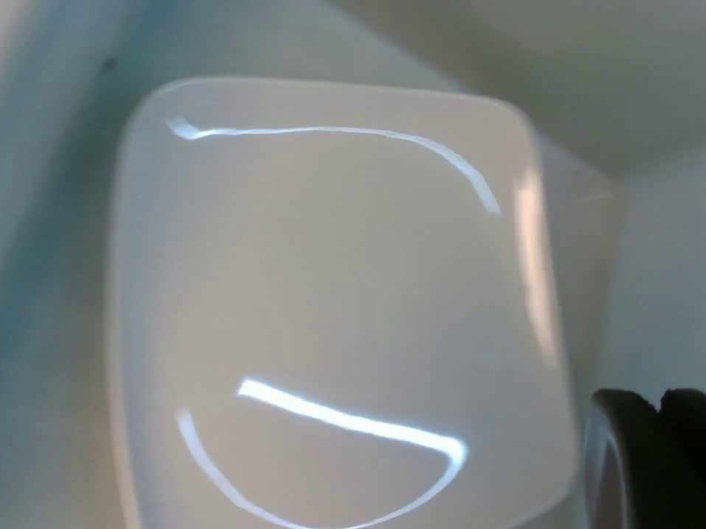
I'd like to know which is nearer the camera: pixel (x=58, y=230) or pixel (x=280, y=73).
pixel (x=58, y=230)

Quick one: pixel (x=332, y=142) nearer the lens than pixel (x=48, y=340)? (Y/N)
N

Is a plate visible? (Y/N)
Y

